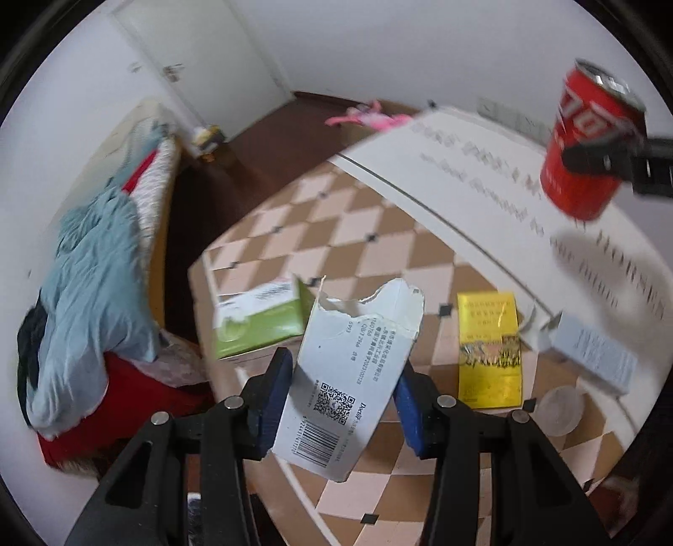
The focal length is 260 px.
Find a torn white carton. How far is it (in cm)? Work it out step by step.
Position in the image: (358, 357)
Edge pixels: (299, 351), (393, 392)
Size in the image = sqrt((393 - 299)**2 + (392 - 351)**2) = 103 px
True size ~ 4.1 cm
Distance = focal length * true size / size in the image = 260 * 4.1 / 103 = 10.3 cm
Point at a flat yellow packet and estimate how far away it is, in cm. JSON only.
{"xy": [490, 349], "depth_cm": 18.1}
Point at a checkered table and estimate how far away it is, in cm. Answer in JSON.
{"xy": [379, 235], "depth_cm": 29.1}
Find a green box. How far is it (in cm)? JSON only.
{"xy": [257, 332], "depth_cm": 19.5}
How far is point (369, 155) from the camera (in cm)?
37.4
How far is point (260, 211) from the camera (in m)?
0.40
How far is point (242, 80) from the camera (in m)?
1.64
